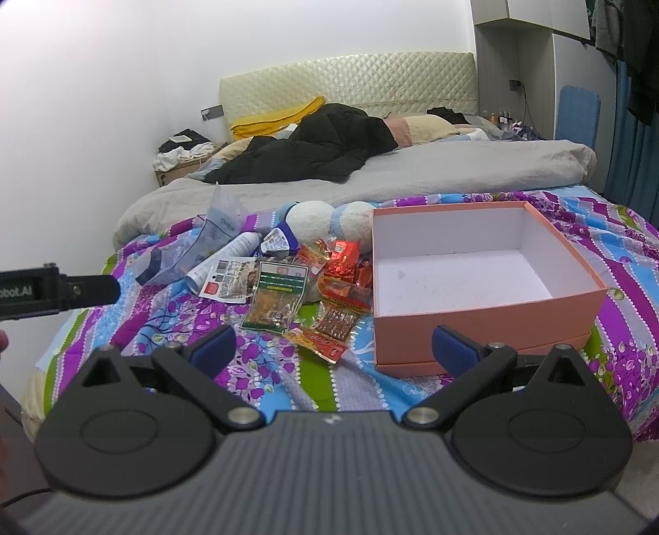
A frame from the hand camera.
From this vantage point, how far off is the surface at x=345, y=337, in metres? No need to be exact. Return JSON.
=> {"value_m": 0.48}
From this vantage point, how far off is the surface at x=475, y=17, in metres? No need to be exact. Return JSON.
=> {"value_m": 1.49}
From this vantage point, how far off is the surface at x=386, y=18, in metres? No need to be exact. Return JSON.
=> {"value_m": 1.65}
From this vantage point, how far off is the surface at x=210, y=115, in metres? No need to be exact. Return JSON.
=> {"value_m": 2.00}
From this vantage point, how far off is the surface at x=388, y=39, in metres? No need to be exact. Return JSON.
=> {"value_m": 1.73}
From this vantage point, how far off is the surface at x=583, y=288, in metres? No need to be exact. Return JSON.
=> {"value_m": 0.35}
